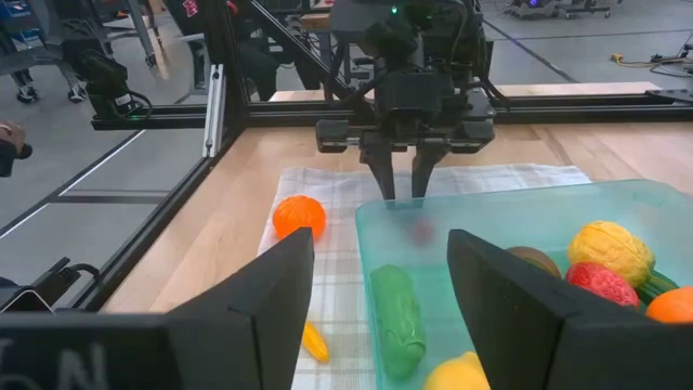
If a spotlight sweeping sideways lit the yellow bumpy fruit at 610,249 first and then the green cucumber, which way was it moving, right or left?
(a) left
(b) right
a

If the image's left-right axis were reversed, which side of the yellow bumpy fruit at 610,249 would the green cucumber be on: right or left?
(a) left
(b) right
b

